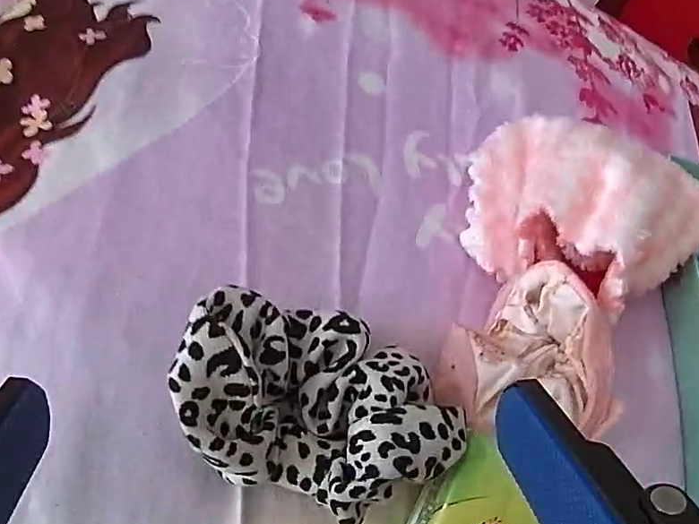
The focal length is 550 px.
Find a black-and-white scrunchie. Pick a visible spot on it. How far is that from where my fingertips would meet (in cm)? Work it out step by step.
Where the fingertips would meet: at (267, 373), depth ≈ 13.1 cm
Black-and-white scrunchie: at (283, 399), depth ≈ 15.5 cm
Ahead = object depth - fingertip depth = 15.5 - 13.1 = 2.4 cm
Right of the fingertips ≈ 0.5 cm
Down from the fingertips ≈ 1.4 cm
Straight-line distance = √(ahead² + right² + down²) = √(2.4² + 0.5² + 1.4²) = 2.8 cm
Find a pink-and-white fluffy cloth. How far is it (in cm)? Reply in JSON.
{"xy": [573, 193], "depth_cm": 17.2}
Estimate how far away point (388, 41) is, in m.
0.258
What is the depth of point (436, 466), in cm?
12.9
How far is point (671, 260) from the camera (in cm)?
18.6
